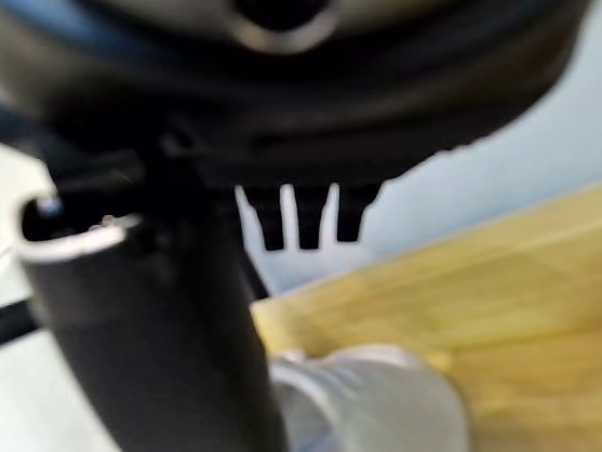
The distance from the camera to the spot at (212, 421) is 6.6 cm.
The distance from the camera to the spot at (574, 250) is 15.5 cm.
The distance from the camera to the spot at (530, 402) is 15.3 cm.
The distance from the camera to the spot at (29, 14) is 4.0 cm.
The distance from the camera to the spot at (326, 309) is 25.5 cm.
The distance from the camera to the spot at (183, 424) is 6.4 cm.
